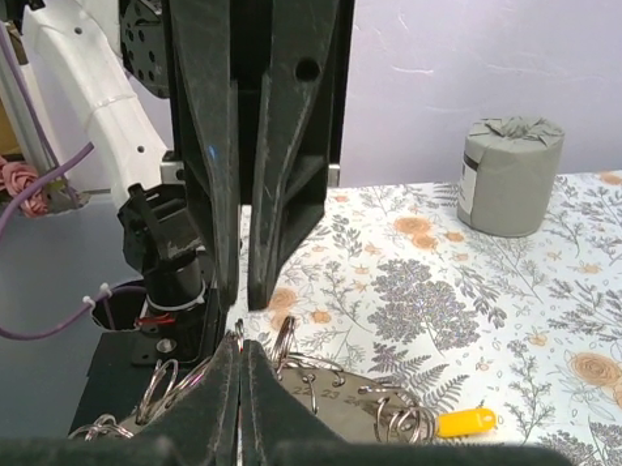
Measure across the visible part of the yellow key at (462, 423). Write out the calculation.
True size ≈ 4.6 cm
Endpoints: (437, 427), (498, 418)
Apparent size = √((498 - 437)² + (427 - 418)²) = 62 px
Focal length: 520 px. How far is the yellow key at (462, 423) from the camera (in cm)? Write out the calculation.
Depth = focal length · true size / apparent size = 520 · 4.6 / 62 = 38.6 cm
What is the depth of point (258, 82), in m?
0.197
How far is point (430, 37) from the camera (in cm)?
69.0
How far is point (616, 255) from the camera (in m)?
0.566
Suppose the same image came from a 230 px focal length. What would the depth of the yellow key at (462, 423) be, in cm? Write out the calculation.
Depth = focal length · true size / apparent size = 230 · 4.6 / 62 = 17.1 cm
